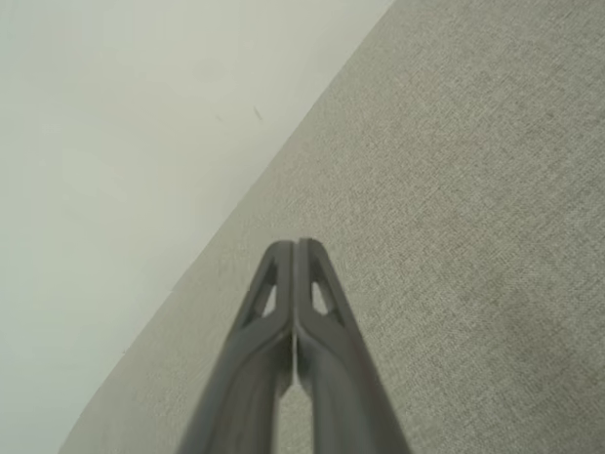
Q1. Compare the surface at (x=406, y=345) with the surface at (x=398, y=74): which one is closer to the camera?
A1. The surface at (x=406, y=345).

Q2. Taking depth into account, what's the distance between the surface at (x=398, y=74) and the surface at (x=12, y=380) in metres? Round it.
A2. 0.80m.

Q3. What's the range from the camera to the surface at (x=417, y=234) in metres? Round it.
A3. 0.24m.

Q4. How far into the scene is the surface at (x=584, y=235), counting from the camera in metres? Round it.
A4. 0.17m.

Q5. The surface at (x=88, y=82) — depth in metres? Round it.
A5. 0.58m.

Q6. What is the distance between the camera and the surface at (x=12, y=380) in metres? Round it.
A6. 0.80m.

